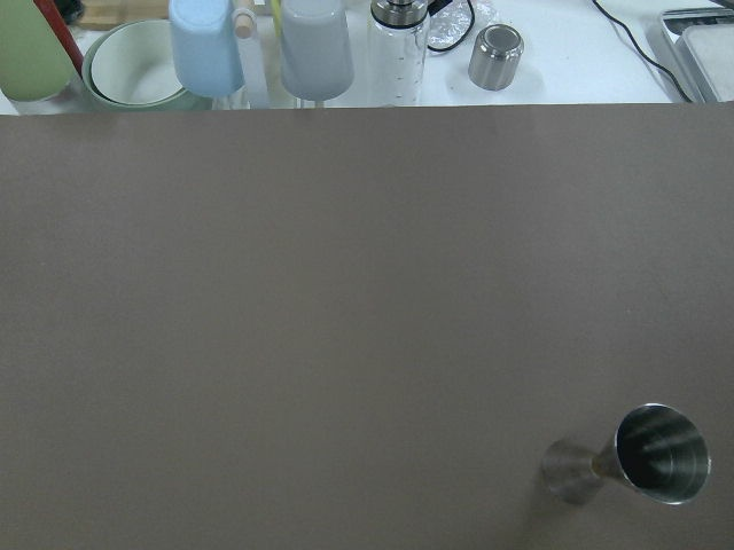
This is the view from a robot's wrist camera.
Give me the depth of pixel column 112, row 128. (in m) Use a full sentence. Answer: Along the camera's viewing axis, pixel column 112, row 128 is 0.48 m out.
Give me the depth of pixel column 679, row 179. (in m) Use a full sentence. Answer: Along the camera's viewing axis, pixel column 679, row 179 is 0.47 m out.
Give me the depth of pixel column 565, row 167. (in m) Use a full sentence. Answer: Along the camera's viewing axis, pixel column 565, row 167 is 0.48 m out.
Give me the depth of pixel column 90, row 352. (in m) Use a full sentence. Answer: Along the camera's viewing axis, pixel column 90, row 352 is 0.39 m out.
Give me the depth of pixel column 415, row 308. (in m) Use a full sentence. Answer: Along the camera's viewing axis, pixel column 415, row 308 is 0.41 m out.
Give me the depth of pixel column 413, row 347. (in m) Use a full sentence. Answer: Along the camera's viewing axis, pixel column 413, row 347 is 0.40 m out.
From where this photo was taken, how far away is pixel column 246, row 395? (in m) Use a full sentence. Answer: The distance from the camera to pixel column 246, row 395 is 0.38 m.
Distance between pixel column 413, row 347 and pixel column 246, row 395 please
(in m) Use a full sentence. Answer: A string stretched from pixel column 413, row 347 to pixel column 246, row 395 would measure 0.13 m.
